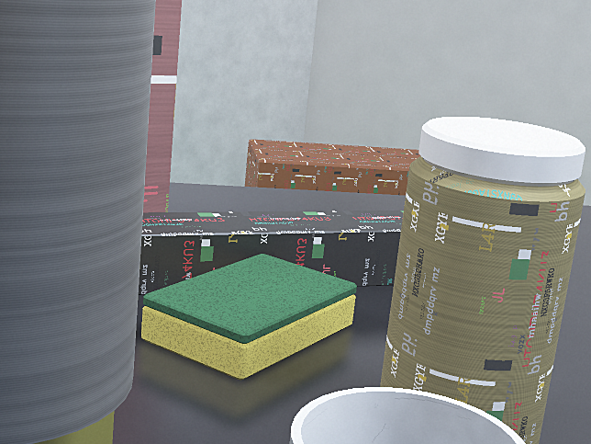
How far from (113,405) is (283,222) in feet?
1.370

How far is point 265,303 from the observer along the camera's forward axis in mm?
561

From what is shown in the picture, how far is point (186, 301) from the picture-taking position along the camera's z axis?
0.553 metres

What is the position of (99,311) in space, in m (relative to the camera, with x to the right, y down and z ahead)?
(-0.047, 0.022, 0.243)

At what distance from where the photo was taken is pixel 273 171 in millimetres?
2158

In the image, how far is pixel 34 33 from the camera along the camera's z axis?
0.689ft

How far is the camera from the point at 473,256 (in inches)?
16.47

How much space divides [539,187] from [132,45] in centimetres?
23.1

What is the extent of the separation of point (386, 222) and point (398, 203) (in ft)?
0.676

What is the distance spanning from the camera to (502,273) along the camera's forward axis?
418mm

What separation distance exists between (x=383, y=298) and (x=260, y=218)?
9.7 centimetres

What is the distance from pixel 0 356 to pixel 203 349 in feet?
1.015

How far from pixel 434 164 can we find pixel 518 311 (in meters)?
0.071

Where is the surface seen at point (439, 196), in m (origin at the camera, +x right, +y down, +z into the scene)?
(0.060, -0.011, 0.422)

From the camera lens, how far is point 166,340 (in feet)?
1.803

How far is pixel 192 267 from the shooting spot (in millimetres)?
633

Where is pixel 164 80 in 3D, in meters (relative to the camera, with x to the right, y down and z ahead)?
(-0.093, -0.101, 0.713)

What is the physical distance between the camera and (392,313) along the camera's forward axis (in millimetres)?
461
